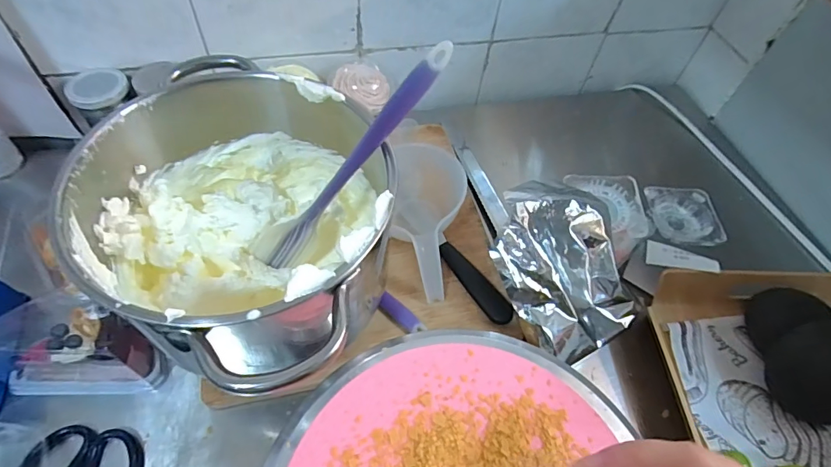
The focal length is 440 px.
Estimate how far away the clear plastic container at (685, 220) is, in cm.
62.1
